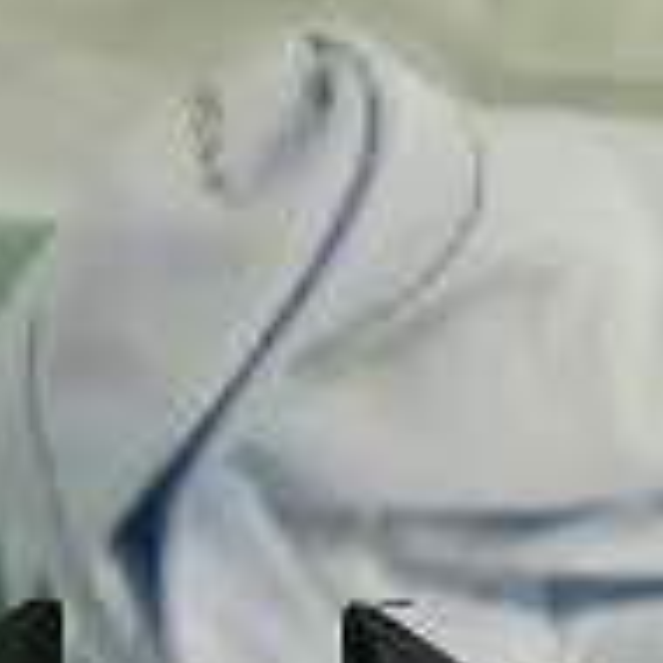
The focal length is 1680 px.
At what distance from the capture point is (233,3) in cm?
25.9

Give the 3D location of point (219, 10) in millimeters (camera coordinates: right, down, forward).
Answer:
(-17, -49, 258)

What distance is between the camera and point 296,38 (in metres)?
0.26

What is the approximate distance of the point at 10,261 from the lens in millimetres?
245

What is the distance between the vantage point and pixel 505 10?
30.2 cm

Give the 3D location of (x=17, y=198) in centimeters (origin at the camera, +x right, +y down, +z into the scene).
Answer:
(-4.6, -1.9, 24.3)

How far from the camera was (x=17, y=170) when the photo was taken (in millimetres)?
240

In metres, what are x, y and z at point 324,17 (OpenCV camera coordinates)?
(-0.001, -0.050, 0.272)

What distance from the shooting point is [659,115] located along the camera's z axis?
1.116 ft

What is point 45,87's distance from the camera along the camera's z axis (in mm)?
240

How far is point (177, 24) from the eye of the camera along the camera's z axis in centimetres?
25.3

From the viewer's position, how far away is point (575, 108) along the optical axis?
12.64 inches
